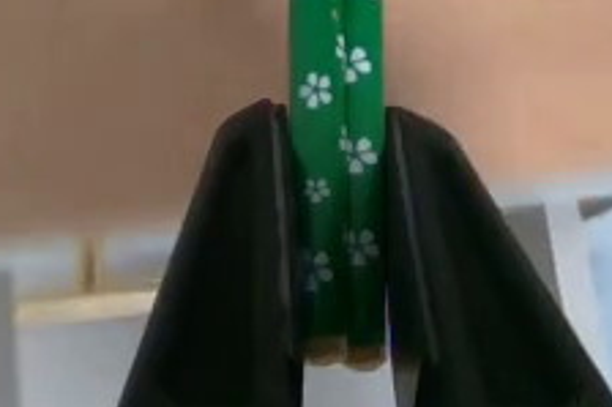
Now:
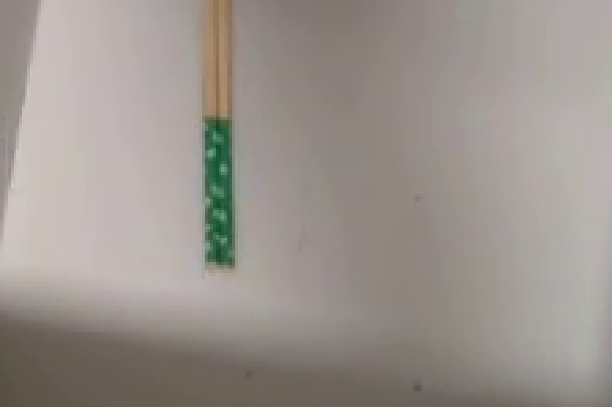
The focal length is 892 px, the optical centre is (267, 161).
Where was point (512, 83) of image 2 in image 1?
[381, 397]
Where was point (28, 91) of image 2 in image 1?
out of view
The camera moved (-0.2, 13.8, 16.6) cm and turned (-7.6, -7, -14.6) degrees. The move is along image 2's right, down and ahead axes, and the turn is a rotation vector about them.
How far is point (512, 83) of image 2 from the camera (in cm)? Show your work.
Same point in image 1: (381, 397)
Lens distortion: small
Without the rotation = (381, 397) rotated by (7.6, 7, 14.6) degrees = (440, 313)
Parallax in y = 313 − 83 = 230 px
Pixels from centre = 313 − 161 = 152 px
Depth = (focal length × move down − pixels from centre × move ahead) ÷ parallax = (892 × 13.8 − 152 × 16.6) ÷ 230 = (12309.6 − 2523.2) ÷ 230 = 9786.4 ÷ 230 = 42.5 cm
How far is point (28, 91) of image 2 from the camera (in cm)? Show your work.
Same point in image 1: out of view, so can't triangulate
Depth by eye ≈ 45.0 cm
